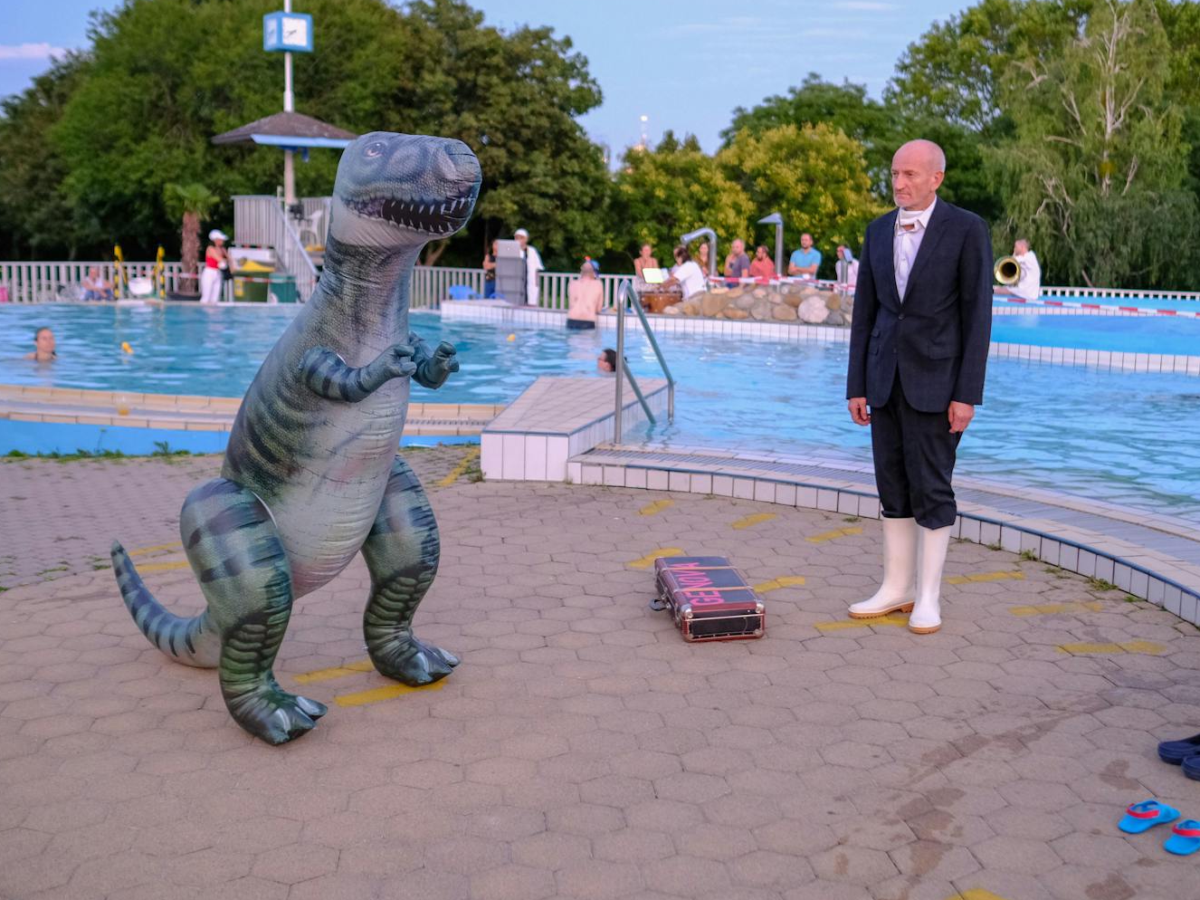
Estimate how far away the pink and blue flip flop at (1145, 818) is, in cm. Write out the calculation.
Endpoints: (1119, 828), (1176, 808)
Physical span ≈ 16.0 cm
Apparent span = √((1176 - 1119)² + (828 - 808)²) = 60 px
Focal length ≈ 1210 px
Depth = focal length · physical span / apparent span = 1210 · 16.0 / 60 = 322.7 cm
